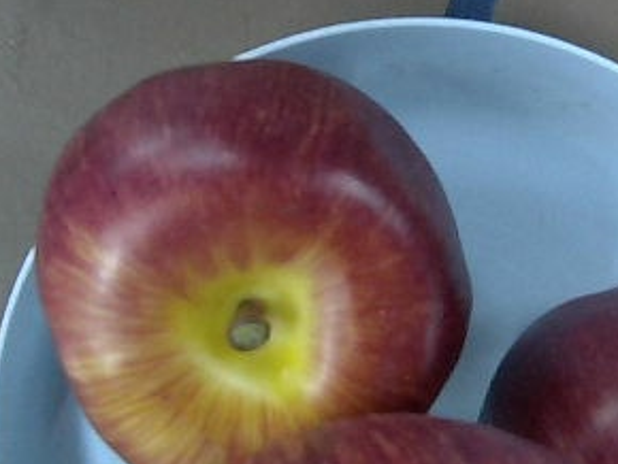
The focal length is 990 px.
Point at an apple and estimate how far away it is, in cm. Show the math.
Pixel: (252, 269)
Edges: (58, 351), (434, 174)
Span in pixels = √((434 - 58)² + (351 - 174)²) = 416 px
Physical span ≈ 6.9 cm
Distance from the camera = focal length · physical span / span in pixels = 990 · 6.9 / 416 = 16.4 cm
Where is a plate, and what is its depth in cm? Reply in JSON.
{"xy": [587, 184], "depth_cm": 21.7}
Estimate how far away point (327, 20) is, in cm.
21.7
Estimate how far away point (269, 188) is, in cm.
15.5
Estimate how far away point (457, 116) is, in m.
0.212
